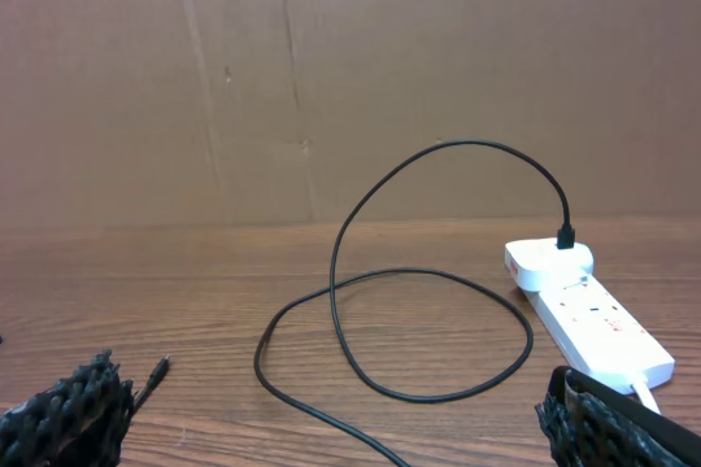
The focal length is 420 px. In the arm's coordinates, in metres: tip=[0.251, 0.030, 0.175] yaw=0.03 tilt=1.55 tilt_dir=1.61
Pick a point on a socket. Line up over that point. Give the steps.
Socket: pixel (593, 311)
Going straight down, the gripper lands: below the picture
Offset right in the picture ≈ 0.193 m
Offset up in the picture ≈ 0.219 m
Picture right, in the arm's axes = (cos(yaw), sin(yaw)) = (cos(0.03), sin(0.03)) = (1.000, 0.030)
Picture up, in the arm's axes = (-sin(yaw), cos(yaw)) = (-0.030, 1.000)
Move = offset right × picture right + offset up × picture up = 0.193 × (1.000, 0.030) + 0.219 × (-0.030, 1.000) = (0.186, 0.225) m
New position = tip + move = (0.251, 0.030) + (0.186, 0.225) = (0.437, 0.255) m
Distance to move = √(0.186² + 0.225²) = 0.292 m
Lined up before moving (within 0.02 m)? 0.292 ≥ 0.02, so no
